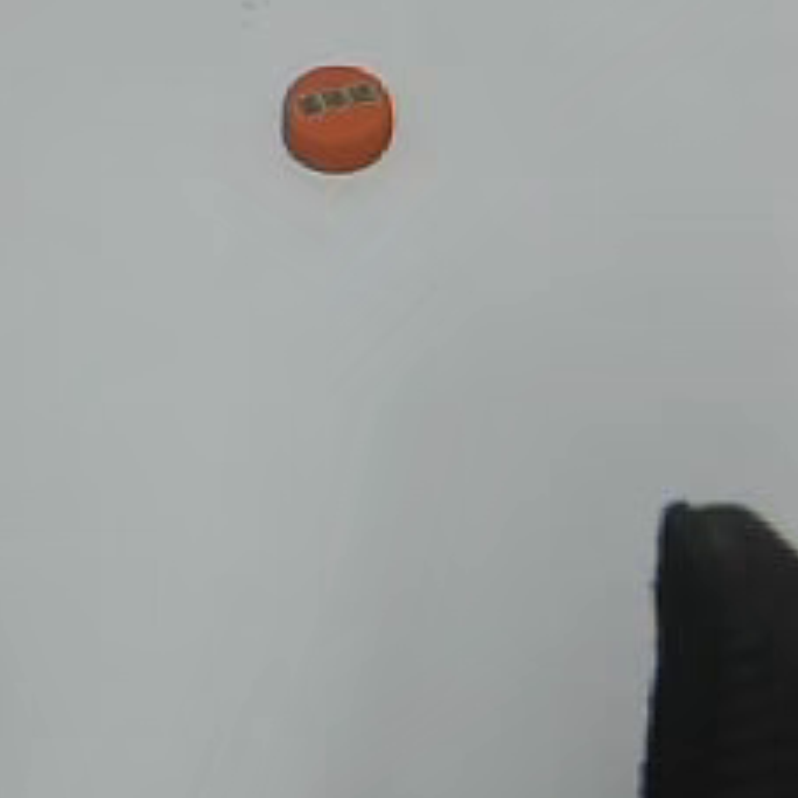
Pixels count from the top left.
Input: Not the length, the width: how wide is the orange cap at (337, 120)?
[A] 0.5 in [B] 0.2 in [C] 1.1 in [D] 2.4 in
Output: [C]
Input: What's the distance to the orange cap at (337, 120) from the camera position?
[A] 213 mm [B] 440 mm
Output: [B]
